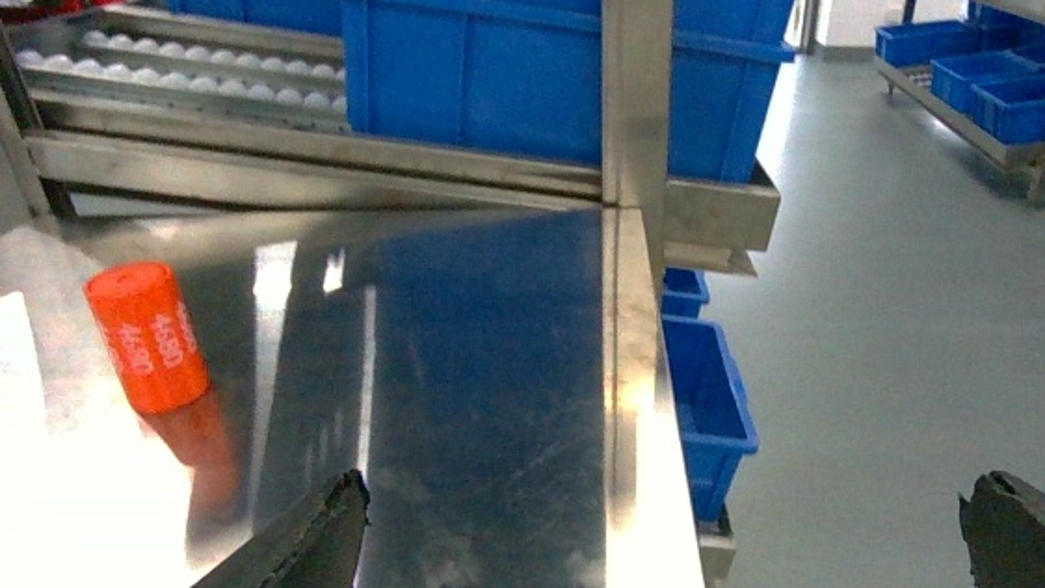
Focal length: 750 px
Prompt: How long is the capacitor at its longest point?
Response: 3.7 inches.

Prompt: What distance is the capacitor from the camera at?
Response: 17.1 inches.

